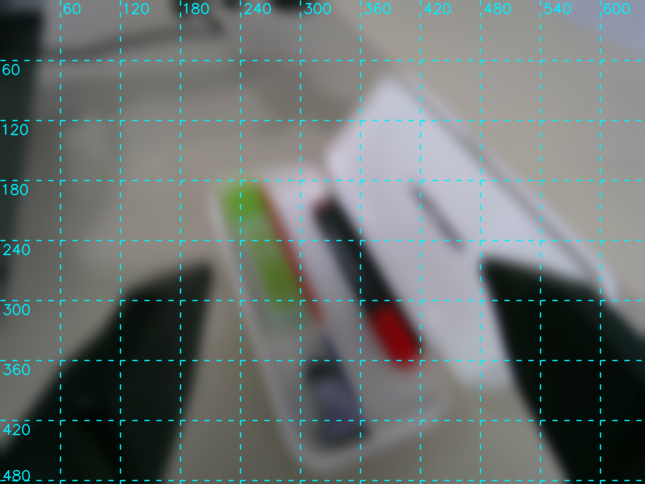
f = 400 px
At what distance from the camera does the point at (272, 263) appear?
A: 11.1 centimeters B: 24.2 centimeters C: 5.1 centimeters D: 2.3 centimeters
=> B
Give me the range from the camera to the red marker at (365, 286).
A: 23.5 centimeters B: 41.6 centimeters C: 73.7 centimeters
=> A
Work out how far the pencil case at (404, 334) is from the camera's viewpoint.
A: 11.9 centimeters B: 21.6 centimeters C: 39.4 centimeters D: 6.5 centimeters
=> B
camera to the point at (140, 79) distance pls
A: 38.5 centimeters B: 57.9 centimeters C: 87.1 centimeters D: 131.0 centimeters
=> A
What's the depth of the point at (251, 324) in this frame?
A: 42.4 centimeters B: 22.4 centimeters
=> B
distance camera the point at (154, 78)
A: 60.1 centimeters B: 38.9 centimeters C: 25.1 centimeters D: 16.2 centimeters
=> B
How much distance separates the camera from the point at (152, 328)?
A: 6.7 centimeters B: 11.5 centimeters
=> A
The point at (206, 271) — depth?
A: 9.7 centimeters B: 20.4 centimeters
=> A
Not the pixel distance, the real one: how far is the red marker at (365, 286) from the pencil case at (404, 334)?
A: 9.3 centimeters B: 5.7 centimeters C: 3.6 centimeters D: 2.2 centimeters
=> C
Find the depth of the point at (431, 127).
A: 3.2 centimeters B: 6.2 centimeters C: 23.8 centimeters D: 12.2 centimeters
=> C
